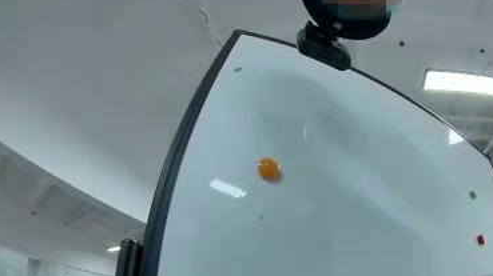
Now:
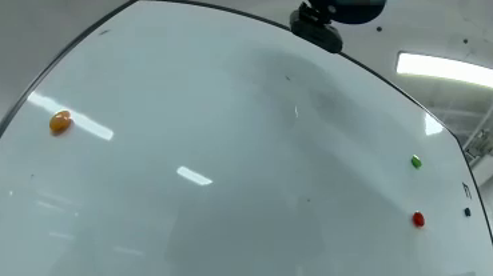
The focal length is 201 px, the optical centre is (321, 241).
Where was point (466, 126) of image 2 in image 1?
[487, 131]
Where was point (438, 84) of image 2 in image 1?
[459, 94]
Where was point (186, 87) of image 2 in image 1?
[347, 151]
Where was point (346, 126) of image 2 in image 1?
[432, 175]
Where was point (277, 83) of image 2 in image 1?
[391, 144]
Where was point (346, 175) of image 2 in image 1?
[441, 214]
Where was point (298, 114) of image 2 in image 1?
[409, 170]
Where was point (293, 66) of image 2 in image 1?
[392, 124]
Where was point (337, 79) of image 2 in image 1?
[416, 131]
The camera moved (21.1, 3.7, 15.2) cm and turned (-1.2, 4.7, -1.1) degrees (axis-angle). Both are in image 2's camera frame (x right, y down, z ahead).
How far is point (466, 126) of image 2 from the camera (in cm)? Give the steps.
In image 1: (487, 131)
Lens distortion: too large to triangulate
Estimated depth ≈ 251.1 cm
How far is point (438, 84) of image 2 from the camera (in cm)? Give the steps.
In image 1: (459, 94)
Lens distortion: too large to triangulate
Estimated depth ≈ 199.6 cm
